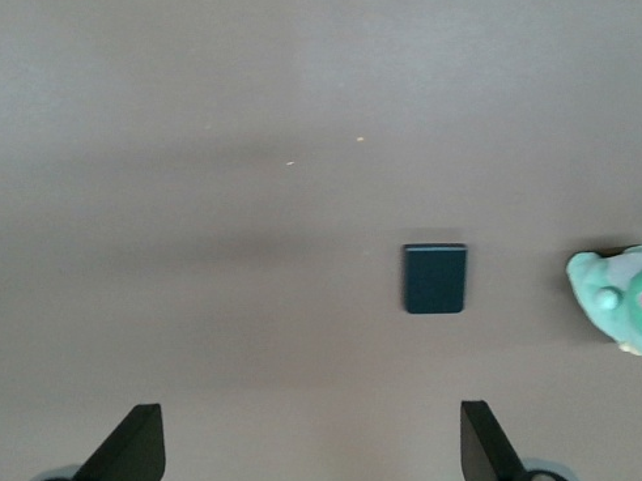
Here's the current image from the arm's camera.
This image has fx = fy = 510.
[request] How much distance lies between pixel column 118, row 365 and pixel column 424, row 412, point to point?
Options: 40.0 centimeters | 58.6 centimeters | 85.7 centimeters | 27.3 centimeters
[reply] 40.0 centimeters
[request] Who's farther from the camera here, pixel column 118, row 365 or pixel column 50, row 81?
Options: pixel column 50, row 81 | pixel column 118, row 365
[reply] pixel column 118, row 365
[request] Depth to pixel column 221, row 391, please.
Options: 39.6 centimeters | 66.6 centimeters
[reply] 66.6 centimeters
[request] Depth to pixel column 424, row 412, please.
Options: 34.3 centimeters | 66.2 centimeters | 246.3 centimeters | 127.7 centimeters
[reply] 66.2 centimeters
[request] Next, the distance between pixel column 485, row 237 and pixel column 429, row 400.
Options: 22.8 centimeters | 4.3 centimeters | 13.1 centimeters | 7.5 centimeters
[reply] 22.8 centimeters
